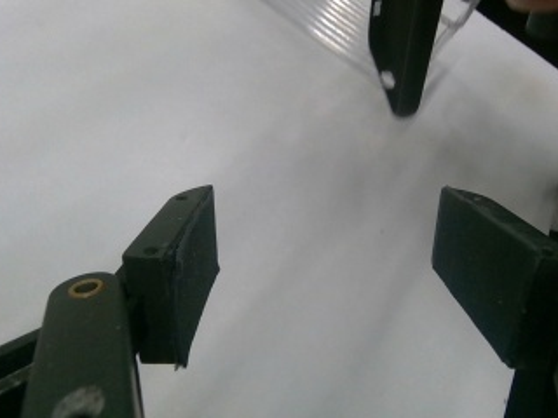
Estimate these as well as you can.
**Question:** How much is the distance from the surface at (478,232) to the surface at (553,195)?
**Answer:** 11.9 in.

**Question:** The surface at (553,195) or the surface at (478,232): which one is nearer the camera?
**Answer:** The surface at (478,232).

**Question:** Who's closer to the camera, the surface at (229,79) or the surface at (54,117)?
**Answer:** The surface at (54,117).

